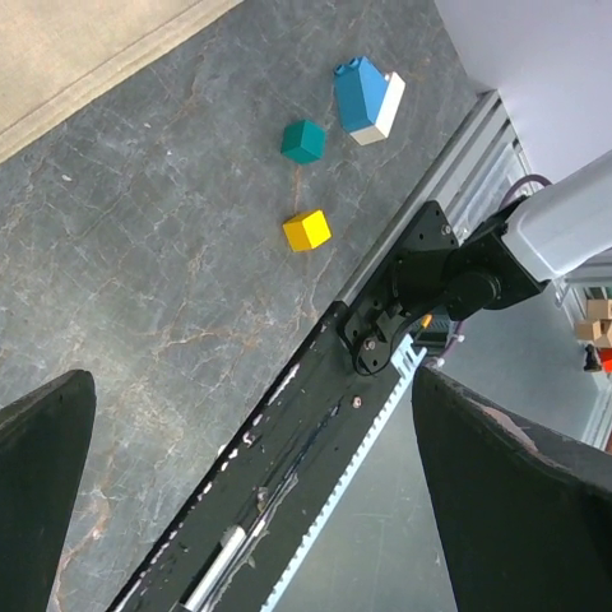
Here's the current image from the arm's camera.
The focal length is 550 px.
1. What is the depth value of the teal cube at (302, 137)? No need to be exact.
The camera is separated from the teal cube at (302, 137) by 45 cm.
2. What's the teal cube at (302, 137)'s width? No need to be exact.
Measured across, the teal cube at (302, 137) comes to 3 cm.
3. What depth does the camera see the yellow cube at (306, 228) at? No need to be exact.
Measured from the camera, the yellow cube at (306, 228) is 45 cm away.
